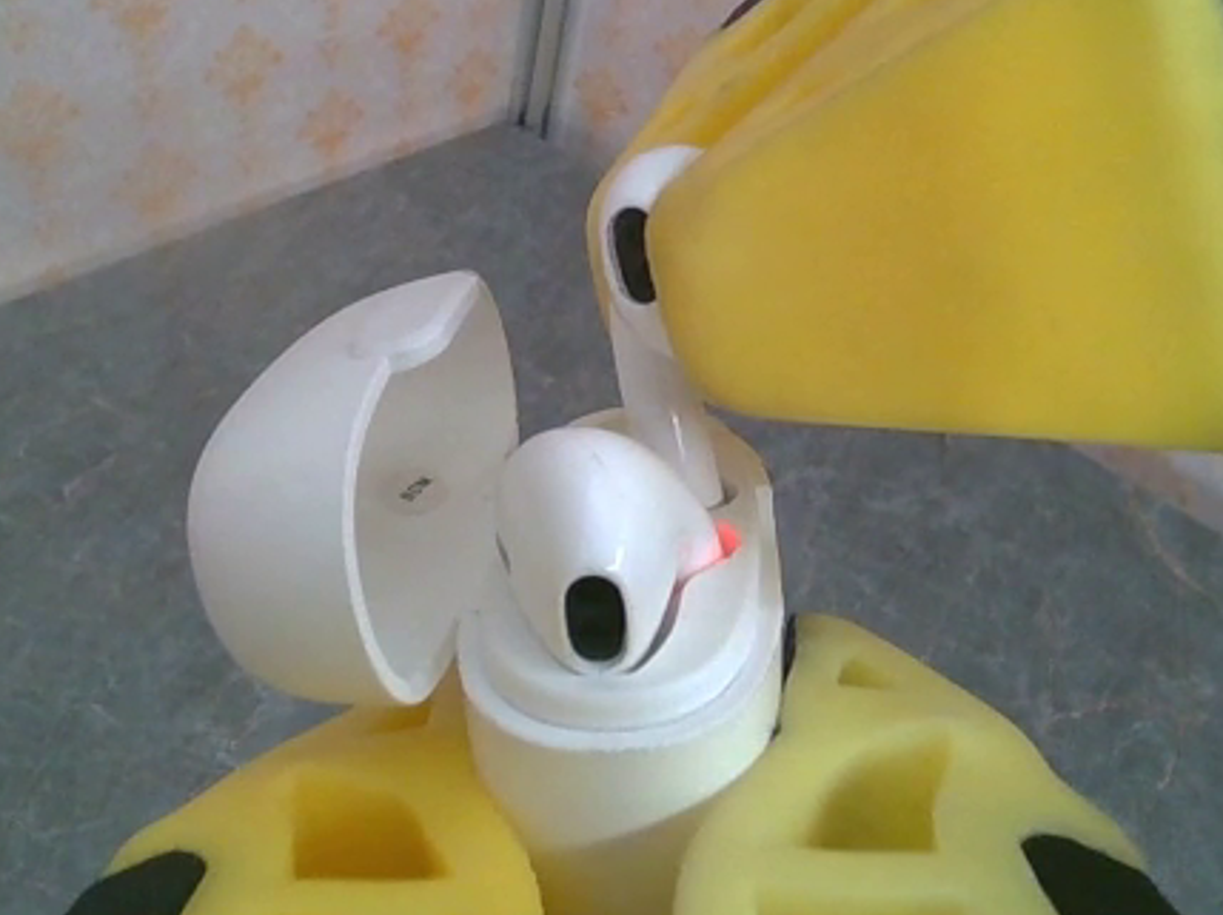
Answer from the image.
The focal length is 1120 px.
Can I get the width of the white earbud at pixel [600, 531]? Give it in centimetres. approximately 1.3 cm
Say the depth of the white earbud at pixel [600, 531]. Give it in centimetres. approximately 6.9 cm
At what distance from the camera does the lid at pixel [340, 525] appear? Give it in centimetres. approximately 7.7 cm
